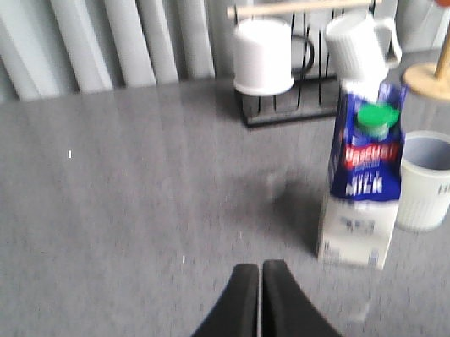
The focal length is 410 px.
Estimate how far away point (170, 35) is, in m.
0.758
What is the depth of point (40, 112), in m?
0.712
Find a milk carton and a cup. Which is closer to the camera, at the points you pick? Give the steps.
Milk carton: pixel (359, 207), depth ~ 40.7 cm
Cup: pixel (435, 158), depth ~ 52.4 cm
Compare the depths: 40.7 < 52.4
Answer: milk carton
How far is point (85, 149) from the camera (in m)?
0.638
